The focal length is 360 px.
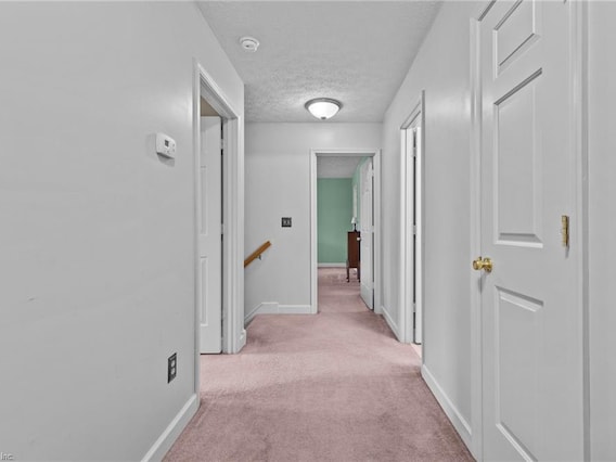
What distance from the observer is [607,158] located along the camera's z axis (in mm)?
823

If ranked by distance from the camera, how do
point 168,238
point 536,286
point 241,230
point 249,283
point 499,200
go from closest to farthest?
point 536,286
point 499,200
point 168,238
point 241,230
point 249,283

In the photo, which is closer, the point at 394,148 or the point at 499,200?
the point at 499,200

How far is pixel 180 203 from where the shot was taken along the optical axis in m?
1.81

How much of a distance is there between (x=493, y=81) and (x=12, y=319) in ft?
5.46

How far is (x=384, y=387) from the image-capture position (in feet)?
7.40

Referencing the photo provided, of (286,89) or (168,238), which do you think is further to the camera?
(286,89)

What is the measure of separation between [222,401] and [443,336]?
1.31 meters

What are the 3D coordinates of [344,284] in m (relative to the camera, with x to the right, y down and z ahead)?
(0.65, 0.95, 6.41)

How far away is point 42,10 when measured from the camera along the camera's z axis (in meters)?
0.96

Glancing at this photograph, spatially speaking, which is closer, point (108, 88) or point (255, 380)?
point (108, 88)

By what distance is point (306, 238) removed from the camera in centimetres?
429

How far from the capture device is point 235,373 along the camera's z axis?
99.9 inches

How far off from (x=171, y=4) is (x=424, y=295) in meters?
2.16

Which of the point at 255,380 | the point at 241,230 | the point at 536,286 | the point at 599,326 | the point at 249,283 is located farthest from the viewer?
the point at 249,283

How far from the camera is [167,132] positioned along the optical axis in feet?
5.44

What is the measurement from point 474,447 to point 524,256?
0.91 metres

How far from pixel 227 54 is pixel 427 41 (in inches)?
54.3

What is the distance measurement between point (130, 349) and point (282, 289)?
2.97 meters

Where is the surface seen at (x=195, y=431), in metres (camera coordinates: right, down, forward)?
(-0.55, 0.99, 1.82)

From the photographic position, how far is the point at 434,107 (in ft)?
7.11

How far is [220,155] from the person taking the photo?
297 cm

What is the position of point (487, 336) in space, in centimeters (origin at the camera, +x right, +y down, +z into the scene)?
(72, 42, 143)
